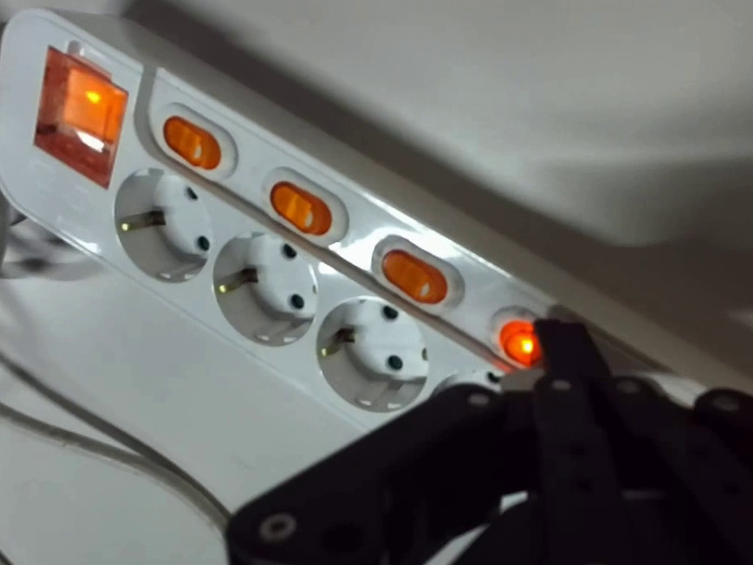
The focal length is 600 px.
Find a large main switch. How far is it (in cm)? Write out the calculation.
Position in the image: (82, 117)
Endpoints: (68, 167), (89, 64)
Apparent size = sqrt((89 - 68)^2 + (167 - 64)^2) = 105 px
Actual size: about 3.4 cm
Distance = focal length * actual size / apparent size = 600 * 3.4 / 105 = 19.4 cm
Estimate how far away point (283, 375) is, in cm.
20.0
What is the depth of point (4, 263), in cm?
27.7
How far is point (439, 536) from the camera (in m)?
0.114
